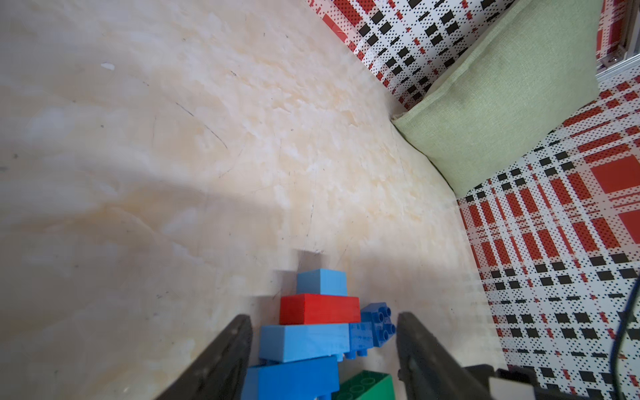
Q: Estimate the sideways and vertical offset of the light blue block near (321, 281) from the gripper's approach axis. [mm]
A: left: 2 mm; down: 50 mm
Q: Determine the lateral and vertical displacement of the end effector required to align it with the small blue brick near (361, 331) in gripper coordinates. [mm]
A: right: 33 mm; down: 96 mm
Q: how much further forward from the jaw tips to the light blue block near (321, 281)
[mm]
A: 72 mm
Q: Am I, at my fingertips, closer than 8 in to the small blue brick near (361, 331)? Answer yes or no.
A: yes
